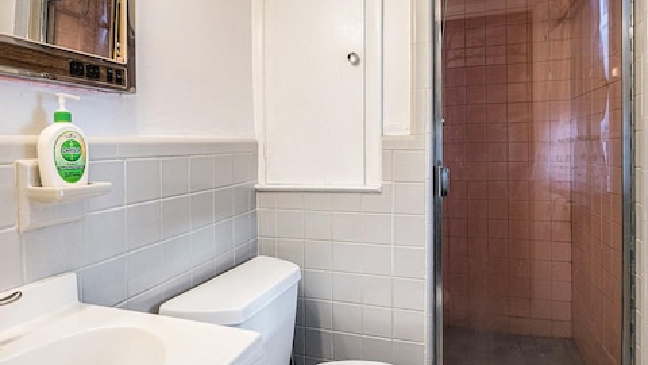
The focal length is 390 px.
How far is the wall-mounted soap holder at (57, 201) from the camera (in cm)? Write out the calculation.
Edges: (16, 187), (111, 187)
Real span ≈ 19.4 cm
Apparent span = 111 − 16 = 95 px
Distance from the camera = focal length × real span / apparent span = 390 × 19.4 / 95 = 79.6 cm
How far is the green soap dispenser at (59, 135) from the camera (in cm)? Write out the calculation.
Edges: (62, 93), (61, 188)
Real span ≈ 19.7 cm
Apparent span = √((62 − 61)² + (188 − 93)²) = 95 px
Distance from the camera = focal length × real span / apparent span = 390 × 19.7 / 95 = 80.9 cm
